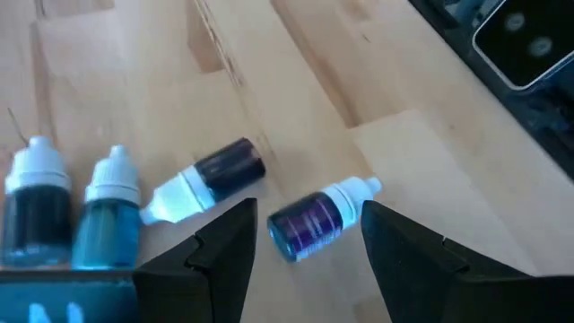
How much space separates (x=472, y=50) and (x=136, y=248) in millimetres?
236

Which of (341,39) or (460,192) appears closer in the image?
(460,192)

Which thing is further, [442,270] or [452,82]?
[452,82]

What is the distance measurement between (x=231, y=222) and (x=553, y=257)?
0.166 metres

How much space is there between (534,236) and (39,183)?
0.233 metres

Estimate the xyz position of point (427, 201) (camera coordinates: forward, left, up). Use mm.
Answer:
(154, -74, -20)

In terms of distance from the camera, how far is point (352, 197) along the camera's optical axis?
0.126 metres

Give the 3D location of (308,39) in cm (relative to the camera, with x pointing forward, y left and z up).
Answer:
(21.4, -1.5, 9.2)

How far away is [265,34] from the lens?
0.211 metres

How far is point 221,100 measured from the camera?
17.3 centimetres

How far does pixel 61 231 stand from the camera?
4.33 inches

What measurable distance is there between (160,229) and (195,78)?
0.315 feet

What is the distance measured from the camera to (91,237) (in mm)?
108

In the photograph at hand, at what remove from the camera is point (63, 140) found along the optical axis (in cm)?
14.7

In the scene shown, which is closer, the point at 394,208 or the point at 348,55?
the point at 394,208

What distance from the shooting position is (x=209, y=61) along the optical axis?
189mm

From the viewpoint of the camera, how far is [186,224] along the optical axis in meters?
0.133
